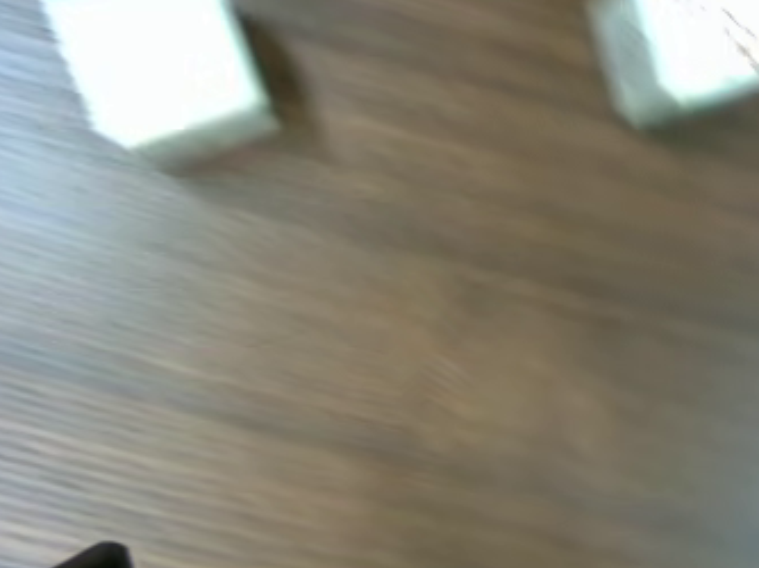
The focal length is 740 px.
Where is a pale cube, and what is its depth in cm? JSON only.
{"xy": [144, 23], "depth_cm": 14.4}
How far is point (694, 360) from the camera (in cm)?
19.9
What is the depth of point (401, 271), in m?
0.186
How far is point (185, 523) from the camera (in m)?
0.182
